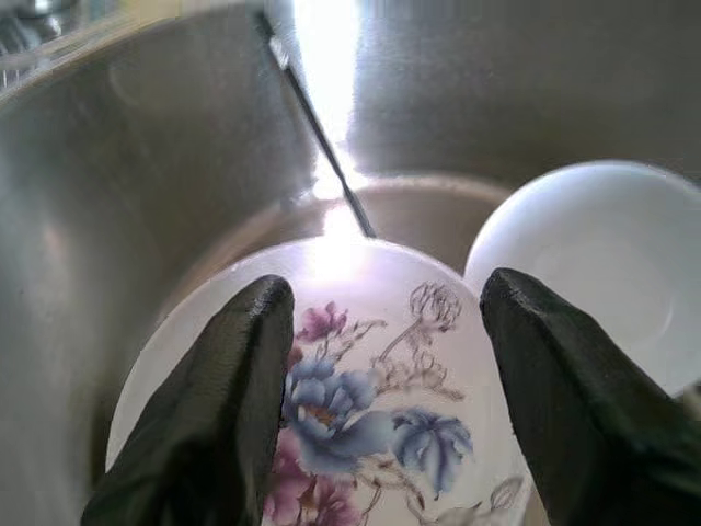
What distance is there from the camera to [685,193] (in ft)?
0.65

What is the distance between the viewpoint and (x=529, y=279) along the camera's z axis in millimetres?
93

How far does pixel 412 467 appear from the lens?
0.19m

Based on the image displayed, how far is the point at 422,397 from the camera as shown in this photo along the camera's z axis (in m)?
0.21

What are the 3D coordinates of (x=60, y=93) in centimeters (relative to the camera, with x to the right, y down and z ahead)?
(-14.8, -8.3, 22.6)

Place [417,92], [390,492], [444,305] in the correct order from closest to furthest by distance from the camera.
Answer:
[390,492]
[444,305]
[417,92]

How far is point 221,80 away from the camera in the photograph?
0.27 metres

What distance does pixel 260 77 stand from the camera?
28.1cm

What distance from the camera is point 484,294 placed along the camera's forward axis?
107mm

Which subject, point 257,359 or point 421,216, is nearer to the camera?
point 257,359

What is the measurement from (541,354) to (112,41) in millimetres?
270

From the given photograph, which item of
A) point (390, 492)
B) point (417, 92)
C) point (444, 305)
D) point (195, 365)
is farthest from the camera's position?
point (417, 92)

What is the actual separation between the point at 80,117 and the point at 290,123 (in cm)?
12.3

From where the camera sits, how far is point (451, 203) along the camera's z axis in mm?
322

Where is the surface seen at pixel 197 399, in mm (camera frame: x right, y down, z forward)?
(-22, 21, 63)

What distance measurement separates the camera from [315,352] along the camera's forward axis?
0.24 m

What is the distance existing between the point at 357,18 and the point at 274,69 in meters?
0.06

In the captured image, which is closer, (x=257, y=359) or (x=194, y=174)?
(x=257, y=359)

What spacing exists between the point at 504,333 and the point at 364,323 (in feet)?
0.51

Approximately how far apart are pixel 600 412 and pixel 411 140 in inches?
10.71

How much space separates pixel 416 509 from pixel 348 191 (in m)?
0.21

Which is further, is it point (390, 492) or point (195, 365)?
point (390, 492)

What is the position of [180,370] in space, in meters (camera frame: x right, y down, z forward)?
(-0.027, 0.018, 0.069)
